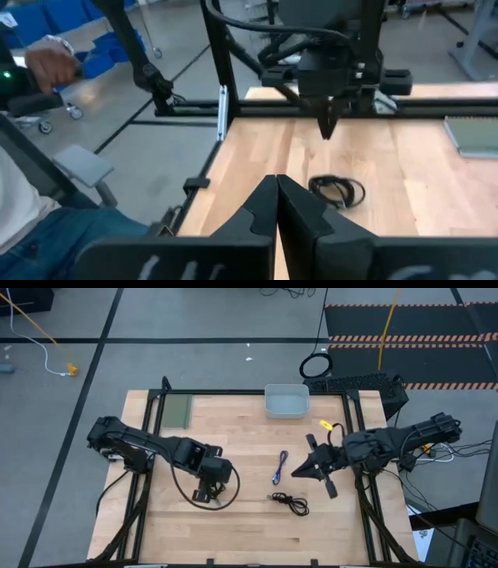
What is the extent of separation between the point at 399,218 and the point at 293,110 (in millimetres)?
382

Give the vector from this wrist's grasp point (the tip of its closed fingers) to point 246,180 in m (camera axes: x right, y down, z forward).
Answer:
(-0.019, 0.067, 0.447)

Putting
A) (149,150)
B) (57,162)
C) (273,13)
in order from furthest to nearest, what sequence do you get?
(273,13), (149,150), (57,162)

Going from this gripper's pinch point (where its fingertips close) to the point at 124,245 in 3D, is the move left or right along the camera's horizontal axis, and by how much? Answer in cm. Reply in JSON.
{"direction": "left", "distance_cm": 2.8}

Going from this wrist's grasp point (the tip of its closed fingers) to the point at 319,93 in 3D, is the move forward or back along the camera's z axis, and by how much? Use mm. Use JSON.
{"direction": "forward", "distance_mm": 176}

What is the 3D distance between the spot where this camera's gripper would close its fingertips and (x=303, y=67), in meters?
0.18

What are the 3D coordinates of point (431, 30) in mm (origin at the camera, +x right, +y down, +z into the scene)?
(2231, -1369, 3069)

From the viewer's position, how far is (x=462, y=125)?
0.56 meters

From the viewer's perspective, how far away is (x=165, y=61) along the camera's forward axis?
347.5cm

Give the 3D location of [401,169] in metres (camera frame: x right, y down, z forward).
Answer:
(0.305, 0.057, 0.506)

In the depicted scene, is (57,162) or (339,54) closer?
(339,54)

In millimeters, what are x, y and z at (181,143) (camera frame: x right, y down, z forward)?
(-544, 13, 2005)

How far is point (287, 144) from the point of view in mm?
628

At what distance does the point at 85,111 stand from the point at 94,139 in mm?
719

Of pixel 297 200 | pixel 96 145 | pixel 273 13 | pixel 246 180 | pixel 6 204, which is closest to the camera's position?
pixel 297 200

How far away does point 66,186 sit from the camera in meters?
0.99

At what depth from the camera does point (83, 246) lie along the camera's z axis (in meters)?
0.70

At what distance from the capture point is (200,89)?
103.63 inches

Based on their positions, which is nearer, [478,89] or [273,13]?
[478,89]

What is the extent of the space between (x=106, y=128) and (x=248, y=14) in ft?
5.89

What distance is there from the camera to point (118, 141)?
2166mm

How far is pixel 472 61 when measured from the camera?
2379 mm

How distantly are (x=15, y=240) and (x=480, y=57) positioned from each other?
349.0 centimetres

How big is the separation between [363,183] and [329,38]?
0.33 metres

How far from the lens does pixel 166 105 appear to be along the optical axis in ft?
2.64

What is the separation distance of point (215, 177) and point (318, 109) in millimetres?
320
